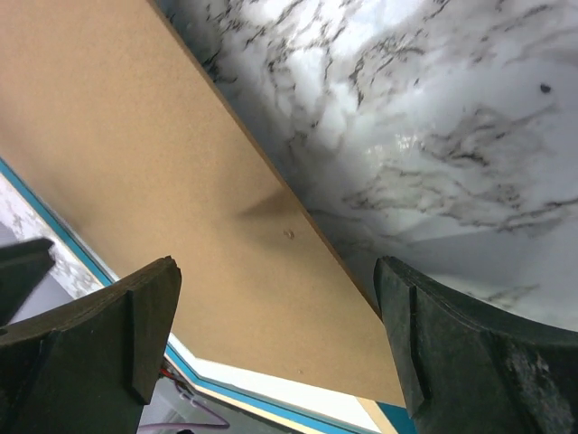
Would the brown board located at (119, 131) remain out ahead of the end effector after it moves 5 cm forward? Return a boolean. Answer: true
side-to-side offset of the brown board from fingertips Answer: 8.4 cm left
